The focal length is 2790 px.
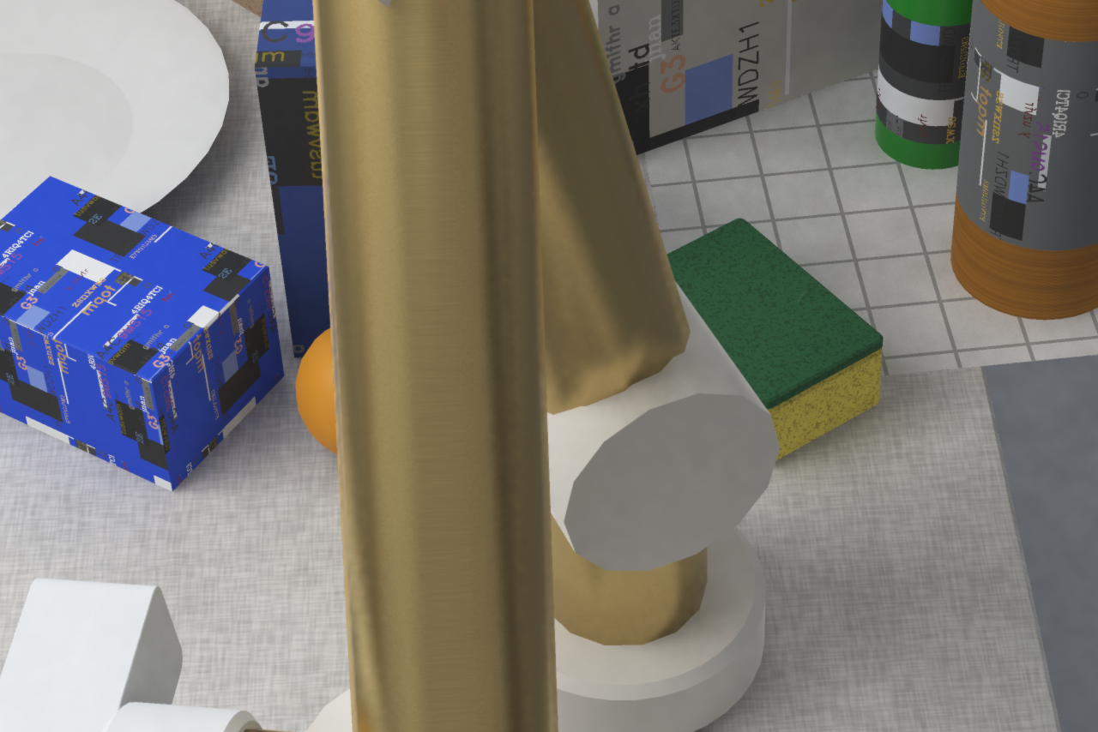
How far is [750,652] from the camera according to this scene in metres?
1.043

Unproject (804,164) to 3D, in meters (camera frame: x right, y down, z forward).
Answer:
(0.117, -0.093, 1.280)

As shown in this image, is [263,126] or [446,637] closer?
[446,637]

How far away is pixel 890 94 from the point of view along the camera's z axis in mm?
1258

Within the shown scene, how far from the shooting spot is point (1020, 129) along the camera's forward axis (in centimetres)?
113.4

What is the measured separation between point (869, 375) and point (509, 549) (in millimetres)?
363

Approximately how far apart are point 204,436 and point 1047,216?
1.184ft

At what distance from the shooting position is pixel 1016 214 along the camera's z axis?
116.4 centimetres

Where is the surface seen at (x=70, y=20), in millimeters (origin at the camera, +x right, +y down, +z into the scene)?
(-233, -168, 1359)

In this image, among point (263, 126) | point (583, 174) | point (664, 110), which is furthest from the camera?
point (664, 110)

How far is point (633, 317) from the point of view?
3.012ft

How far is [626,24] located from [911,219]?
0.155m

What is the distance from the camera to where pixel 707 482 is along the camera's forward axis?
3.169 ft

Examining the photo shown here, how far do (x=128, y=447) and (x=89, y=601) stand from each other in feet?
0.757

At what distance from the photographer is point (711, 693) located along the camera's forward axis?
1.034m

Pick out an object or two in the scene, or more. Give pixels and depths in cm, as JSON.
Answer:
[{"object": "box", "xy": [129, 333], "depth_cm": 112.0}]

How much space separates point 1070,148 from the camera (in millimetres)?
1134

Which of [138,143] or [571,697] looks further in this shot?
[138,143]
